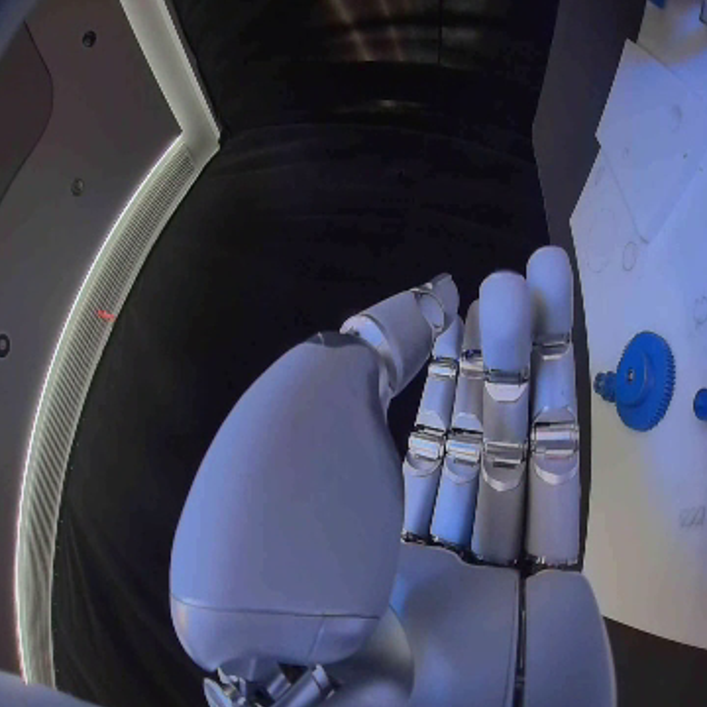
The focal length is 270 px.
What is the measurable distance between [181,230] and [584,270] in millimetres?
1679

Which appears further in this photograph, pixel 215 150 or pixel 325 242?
pixel 215 150

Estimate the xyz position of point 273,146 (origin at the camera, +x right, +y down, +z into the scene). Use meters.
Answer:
(-0.442, -0.905, 1.283)

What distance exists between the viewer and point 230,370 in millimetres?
836

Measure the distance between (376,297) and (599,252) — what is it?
1.897ft

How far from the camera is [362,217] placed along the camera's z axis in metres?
0.901

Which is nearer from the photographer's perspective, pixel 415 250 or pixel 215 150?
pixel 415 250

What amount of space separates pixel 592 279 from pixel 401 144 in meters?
0.996

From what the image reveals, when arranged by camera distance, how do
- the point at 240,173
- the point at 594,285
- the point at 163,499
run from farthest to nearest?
the point at 240,173 > the point at 163,499 > the point at 594,285

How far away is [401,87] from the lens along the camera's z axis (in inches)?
39.42

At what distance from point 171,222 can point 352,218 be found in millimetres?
1218

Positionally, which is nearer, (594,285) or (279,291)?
(594,285)

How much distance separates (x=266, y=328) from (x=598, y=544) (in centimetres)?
88.2

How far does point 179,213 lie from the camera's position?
54.16 inches

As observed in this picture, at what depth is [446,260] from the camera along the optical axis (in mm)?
752

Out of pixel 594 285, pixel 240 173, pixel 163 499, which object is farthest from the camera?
pixel 240 173

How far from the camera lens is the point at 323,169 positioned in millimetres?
1069

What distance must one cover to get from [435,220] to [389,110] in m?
0.649

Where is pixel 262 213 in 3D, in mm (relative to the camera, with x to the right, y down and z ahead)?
(-398, -490, 1081)

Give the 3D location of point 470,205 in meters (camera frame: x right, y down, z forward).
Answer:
(0.383, -0.410, 0.803)

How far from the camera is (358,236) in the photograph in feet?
2.863

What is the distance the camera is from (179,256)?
118.8 cm

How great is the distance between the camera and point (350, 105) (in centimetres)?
115.4
